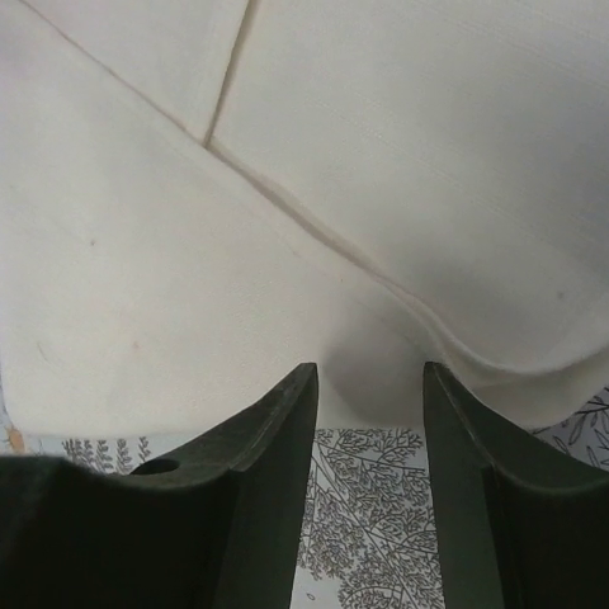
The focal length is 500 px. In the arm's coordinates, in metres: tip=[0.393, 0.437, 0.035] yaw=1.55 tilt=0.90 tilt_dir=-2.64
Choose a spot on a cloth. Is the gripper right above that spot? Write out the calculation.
Cloth: pixel (492, 189)
Where the gripper would land: (391, 365)
Gap right in the picture: about 0.033 m
Gap up in the picture: about 0.054 m
Picture right, in the arm's axes = (cos(yaw), sin(yaw)) = (cos(1.55), sin(1.55)) = (0.021, 1.000)
Picture up, in the arm's axes = (-sin(yaw), cos(yaw)) = (-1.000, 0.021)
Move = gap right * picture right + gap up * picture up = 0.033 * (0.021, 1.000) + 0.054 * (-1.000, 0.021) = (-0.053, 0.034) m
New position = tip + move = (0.393, 0.437) + (-0.053, 0.034) = (0.340, 0.471) m
Length of the move = sqrt((-0.053)^2 + 0.034^2) = 0.063 m
Lined up (within 0.02 m)? 0.063 >= 0.02, so no
